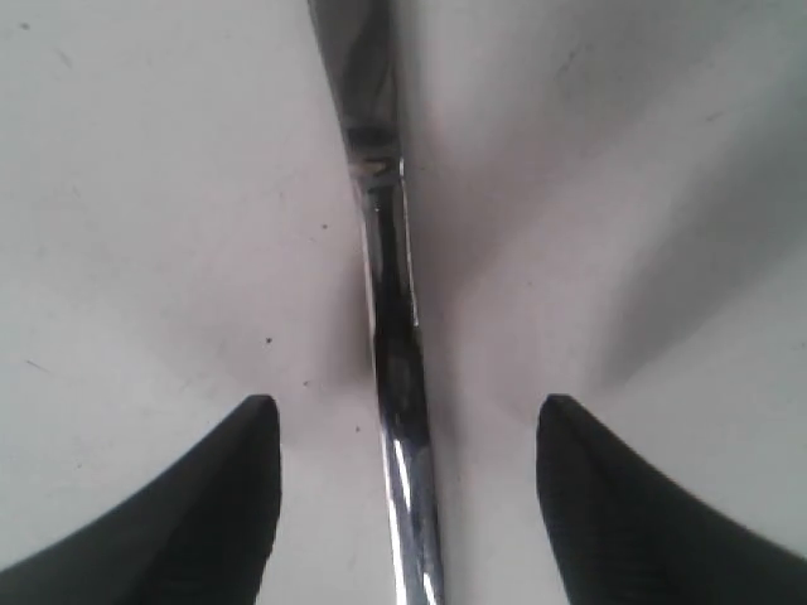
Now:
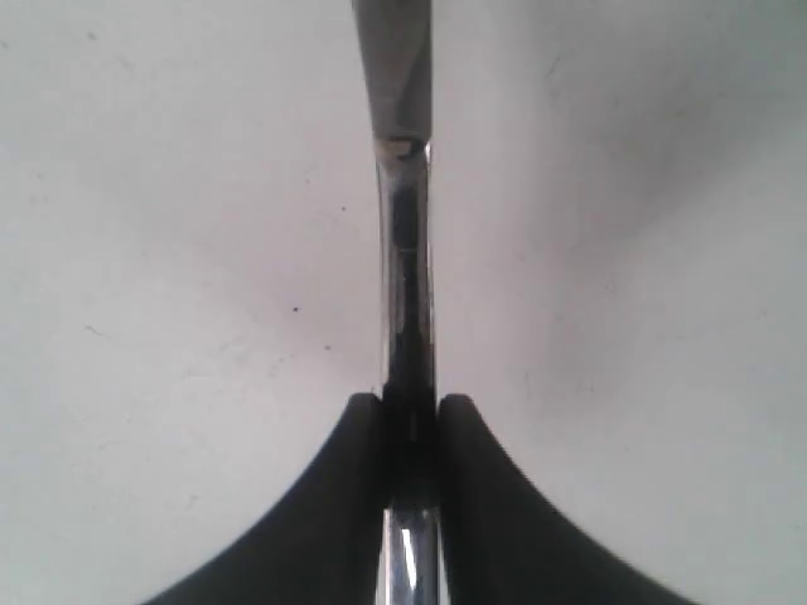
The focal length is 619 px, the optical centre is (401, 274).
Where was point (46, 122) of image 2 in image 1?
out of view
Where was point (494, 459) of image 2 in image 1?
on the gripper
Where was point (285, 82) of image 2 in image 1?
[253, 79]
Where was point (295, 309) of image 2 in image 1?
[268, 340]
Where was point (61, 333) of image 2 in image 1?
out of view
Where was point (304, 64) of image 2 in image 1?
[275, 58]
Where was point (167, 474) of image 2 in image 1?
hidden
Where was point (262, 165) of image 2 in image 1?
[228, 177]
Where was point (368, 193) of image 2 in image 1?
[352, 209]
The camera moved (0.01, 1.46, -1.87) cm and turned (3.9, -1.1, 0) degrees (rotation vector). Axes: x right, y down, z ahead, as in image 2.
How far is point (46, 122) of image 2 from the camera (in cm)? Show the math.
In image 1: out of view, so can't triangulate
Depth by eye ≈ 14.8 cm
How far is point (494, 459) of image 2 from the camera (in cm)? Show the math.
In image 1: it moves with the camera, so can't triangulate
Depth by eye ≈ 9.1 cm
